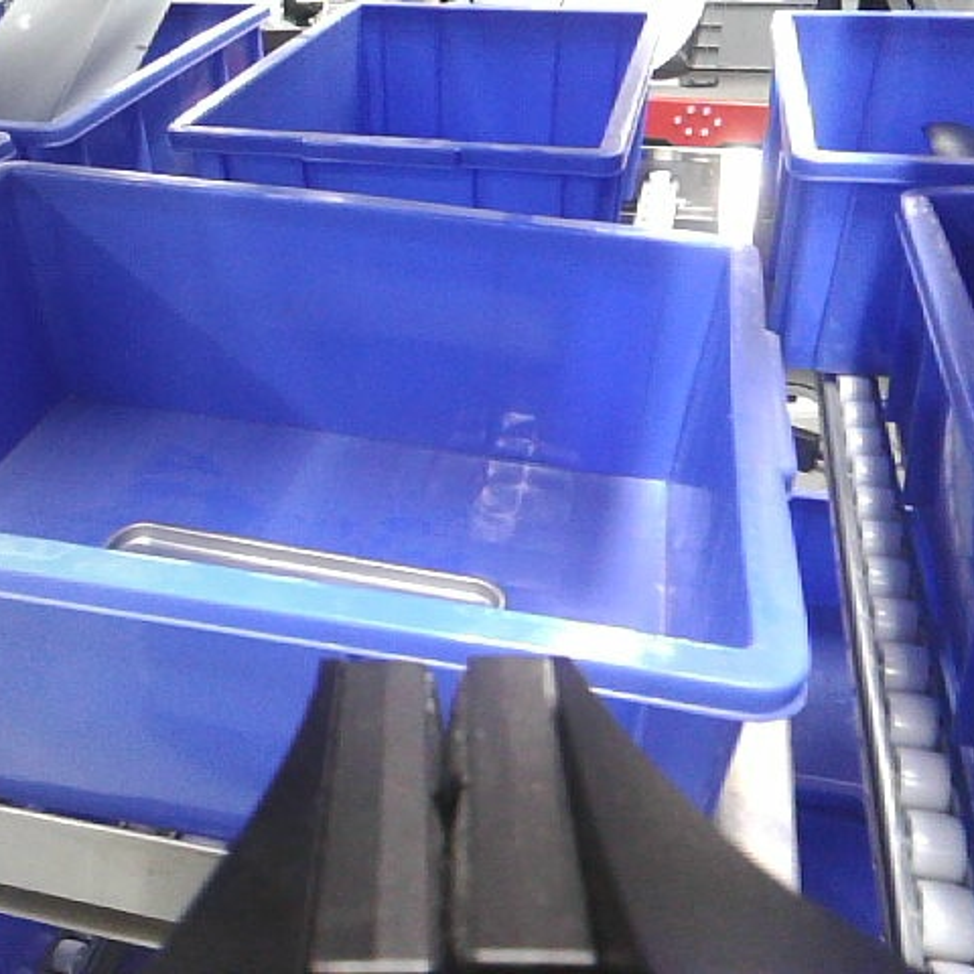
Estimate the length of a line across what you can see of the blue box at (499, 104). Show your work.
Real size ~ 34.6 cm
Edges: (239, 81), (641, 118)
Apparent size = sqrt((641 - 239)**2 + (118 - 81)**2) = 404 px
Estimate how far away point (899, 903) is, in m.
0.439
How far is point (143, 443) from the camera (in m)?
0.698
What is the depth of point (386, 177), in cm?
74.6
